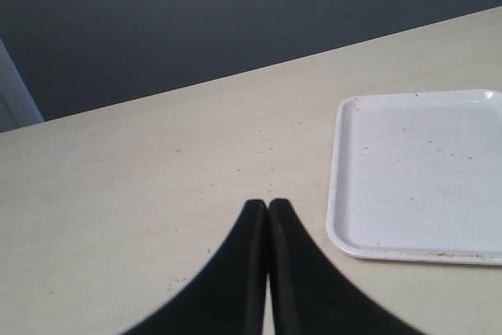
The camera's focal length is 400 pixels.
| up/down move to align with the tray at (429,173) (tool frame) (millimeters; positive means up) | -119 |
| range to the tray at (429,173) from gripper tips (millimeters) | 332 |
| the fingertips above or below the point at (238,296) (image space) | above |
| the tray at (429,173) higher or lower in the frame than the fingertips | higher |
